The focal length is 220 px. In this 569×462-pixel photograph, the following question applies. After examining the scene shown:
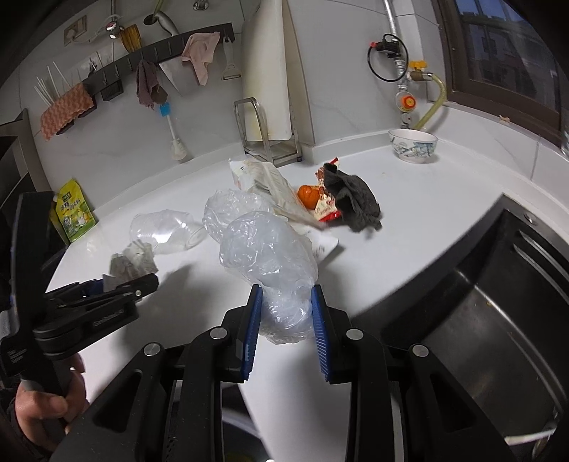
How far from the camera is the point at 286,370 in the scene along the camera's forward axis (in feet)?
0.491

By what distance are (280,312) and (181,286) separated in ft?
0.563

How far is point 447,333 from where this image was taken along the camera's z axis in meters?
0.139

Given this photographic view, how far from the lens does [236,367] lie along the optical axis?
0.209 ft

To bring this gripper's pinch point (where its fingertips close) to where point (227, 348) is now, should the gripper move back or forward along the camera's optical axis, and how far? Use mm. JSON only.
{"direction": "back", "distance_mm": 57}

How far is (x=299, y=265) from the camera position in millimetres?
126

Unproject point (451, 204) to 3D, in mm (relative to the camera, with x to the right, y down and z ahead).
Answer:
(261, -60, 270)

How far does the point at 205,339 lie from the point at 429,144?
48.4 centimetres

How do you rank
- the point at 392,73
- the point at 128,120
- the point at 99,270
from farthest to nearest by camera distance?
1. the point at 128,120
2. the point at 392,73
3. the point at 99,270

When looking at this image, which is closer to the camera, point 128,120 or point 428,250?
point 428,250

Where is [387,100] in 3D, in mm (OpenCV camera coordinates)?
(264, -370, 439)

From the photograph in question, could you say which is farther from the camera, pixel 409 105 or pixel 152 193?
pixel 152 193

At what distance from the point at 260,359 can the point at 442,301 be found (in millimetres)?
174

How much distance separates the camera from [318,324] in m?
0.091

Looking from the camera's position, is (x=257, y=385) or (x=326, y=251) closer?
(x=257, y=385)

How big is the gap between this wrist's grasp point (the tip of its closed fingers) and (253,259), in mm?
34

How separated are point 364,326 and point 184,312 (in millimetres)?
180

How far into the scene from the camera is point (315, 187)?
0.300m

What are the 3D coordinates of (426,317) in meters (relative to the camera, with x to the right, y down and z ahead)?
(0.125, 0.067, 0.156)

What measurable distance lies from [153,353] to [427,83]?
2.228 ft

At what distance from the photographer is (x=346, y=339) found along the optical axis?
0.244 ft

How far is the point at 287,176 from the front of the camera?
1.395 ft

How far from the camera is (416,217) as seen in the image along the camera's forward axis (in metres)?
0.261

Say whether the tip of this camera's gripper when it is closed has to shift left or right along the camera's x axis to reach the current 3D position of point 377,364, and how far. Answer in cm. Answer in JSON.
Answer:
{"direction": "right", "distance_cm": 2.9}

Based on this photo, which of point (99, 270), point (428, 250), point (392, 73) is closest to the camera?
point (428, 250)

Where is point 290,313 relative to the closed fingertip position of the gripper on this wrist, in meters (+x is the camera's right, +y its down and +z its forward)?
(0.002, 0.003, -0.013)

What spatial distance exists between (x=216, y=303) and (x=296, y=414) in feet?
0.445
